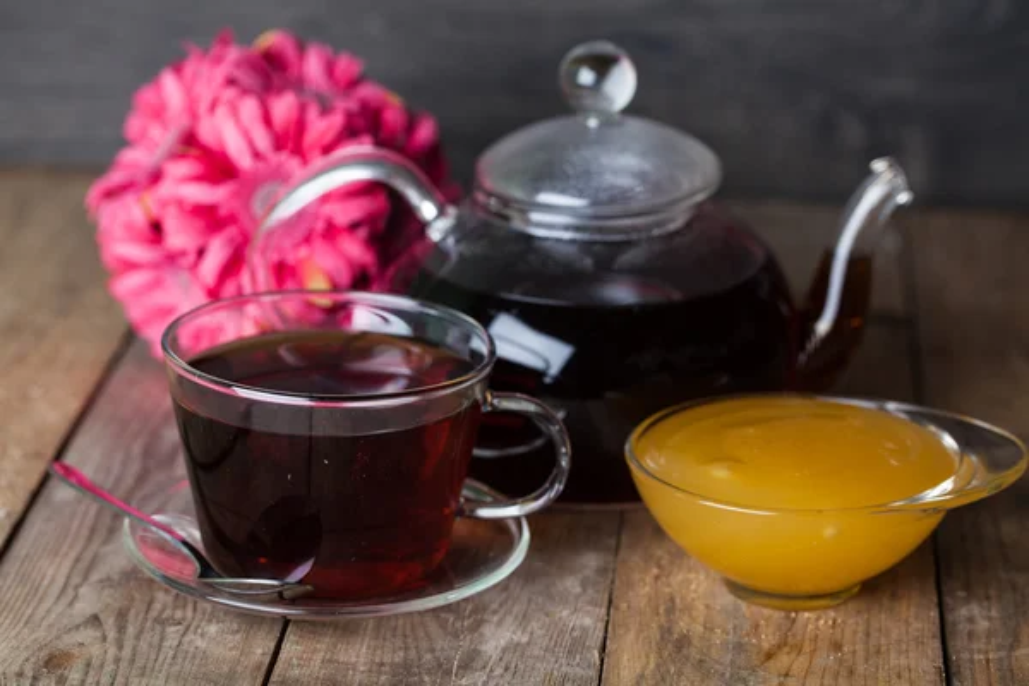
the teapot lid at [595, 162] est. width = 0.082 metres.
object length the glass saucer at [438, 590] = 0.121 metres.
the glass teapot at [616, 273] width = 0.204 metres.
lens-to-glass teapot at [616, 273] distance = 0.756 metres.
further back: the teapot lid at [595, 162] or the glass cup at [338, 446] = The teapot lid.
the glass bowl at [825, 535] camera range = 0.669 metres.
